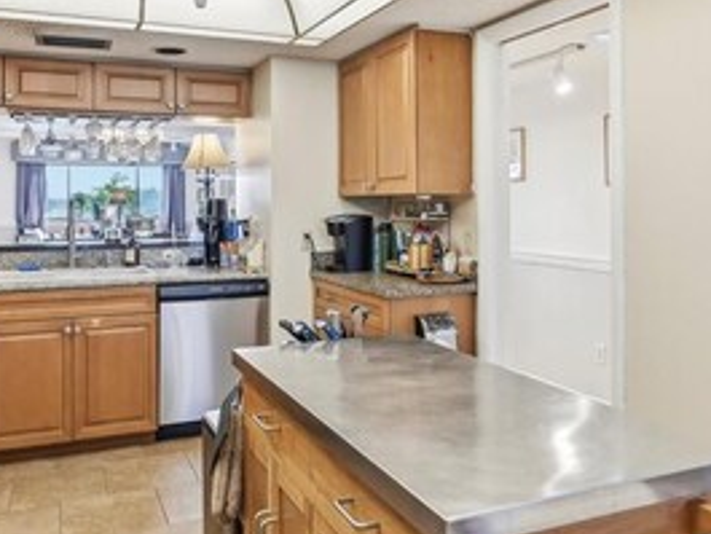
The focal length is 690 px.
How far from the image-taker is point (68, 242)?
4.50 m

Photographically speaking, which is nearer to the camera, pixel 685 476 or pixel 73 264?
pixel 685 476

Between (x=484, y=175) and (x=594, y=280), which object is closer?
(x=484, y=175)

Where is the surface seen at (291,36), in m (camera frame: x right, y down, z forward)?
(-0.35, -1.25, 3.55)

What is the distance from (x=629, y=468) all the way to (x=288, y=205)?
3258 millimetres

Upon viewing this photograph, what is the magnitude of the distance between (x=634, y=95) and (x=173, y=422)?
10.0 feet

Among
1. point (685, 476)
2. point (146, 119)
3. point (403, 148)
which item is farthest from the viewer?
point (146, 119)

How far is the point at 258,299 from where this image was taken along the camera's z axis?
424cm

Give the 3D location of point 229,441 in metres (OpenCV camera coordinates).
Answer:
(-0.35, 0.47, 1.93)

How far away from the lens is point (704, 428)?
2.42 meters

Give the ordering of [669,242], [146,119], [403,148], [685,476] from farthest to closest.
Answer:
[146,119]
[403,148]
[669,242]
[685,476]

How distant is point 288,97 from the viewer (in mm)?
4165

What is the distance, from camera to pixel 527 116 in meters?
5.99

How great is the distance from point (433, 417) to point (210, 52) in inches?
123

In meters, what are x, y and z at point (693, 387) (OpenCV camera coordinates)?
(1.17, 0.40, 2.45)

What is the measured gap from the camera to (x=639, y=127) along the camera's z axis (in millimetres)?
2572

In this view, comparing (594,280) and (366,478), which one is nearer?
(366,478)

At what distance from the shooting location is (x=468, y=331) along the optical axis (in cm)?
369

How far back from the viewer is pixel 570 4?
9.51 feet

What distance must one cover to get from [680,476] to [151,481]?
295 cm

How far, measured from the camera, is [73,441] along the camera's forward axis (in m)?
3.92

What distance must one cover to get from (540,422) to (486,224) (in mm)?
2336

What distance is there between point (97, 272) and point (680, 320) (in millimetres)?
3331
